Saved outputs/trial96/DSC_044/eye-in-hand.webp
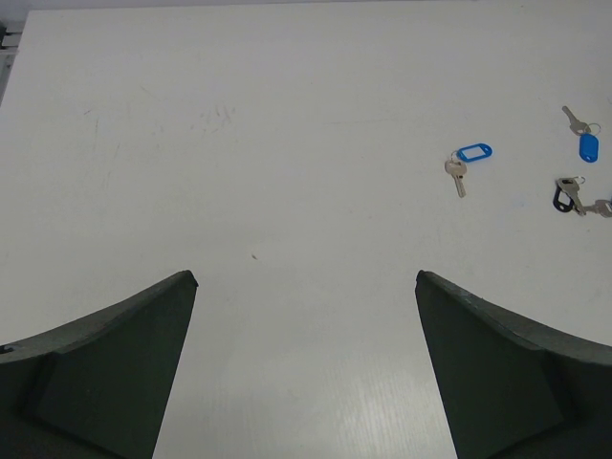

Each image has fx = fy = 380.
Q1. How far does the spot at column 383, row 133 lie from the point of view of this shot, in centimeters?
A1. 47.1

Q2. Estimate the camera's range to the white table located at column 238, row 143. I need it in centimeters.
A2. 44.8

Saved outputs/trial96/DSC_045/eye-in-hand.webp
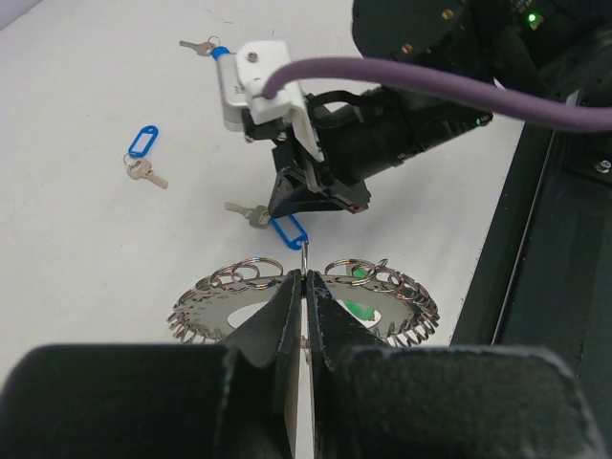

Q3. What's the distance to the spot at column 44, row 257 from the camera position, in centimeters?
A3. 36.3

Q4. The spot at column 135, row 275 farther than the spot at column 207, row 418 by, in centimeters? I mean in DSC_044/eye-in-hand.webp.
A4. 5.1

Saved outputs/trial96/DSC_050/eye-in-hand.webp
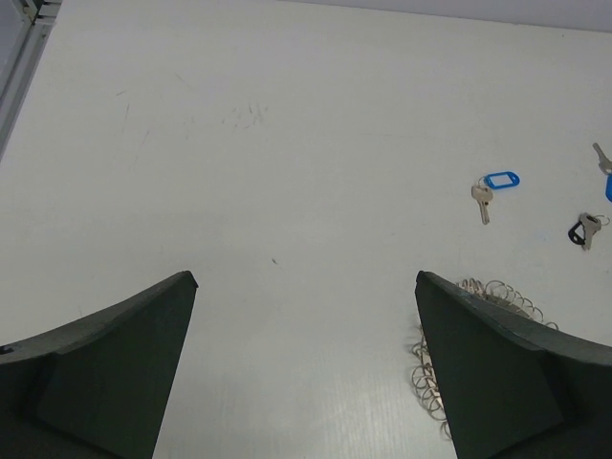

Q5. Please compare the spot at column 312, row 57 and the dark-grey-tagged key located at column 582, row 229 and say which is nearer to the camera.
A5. dark-grey-tagged key located at column 582, row 229

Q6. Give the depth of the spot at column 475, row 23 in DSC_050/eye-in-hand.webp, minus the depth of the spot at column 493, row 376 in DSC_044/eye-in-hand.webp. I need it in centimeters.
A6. 51.5

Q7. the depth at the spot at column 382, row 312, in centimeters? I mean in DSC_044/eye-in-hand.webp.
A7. 36.8

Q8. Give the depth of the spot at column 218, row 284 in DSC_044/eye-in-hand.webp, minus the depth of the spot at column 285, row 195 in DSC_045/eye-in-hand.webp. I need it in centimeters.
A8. 5.1

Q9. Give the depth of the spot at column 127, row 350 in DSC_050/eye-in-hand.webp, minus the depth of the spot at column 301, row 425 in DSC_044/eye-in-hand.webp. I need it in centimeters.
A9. -22.4

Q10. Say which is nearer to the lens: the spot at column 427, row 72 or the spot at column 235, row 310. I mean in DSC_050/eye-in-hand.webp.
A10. spot at column 235, row 310

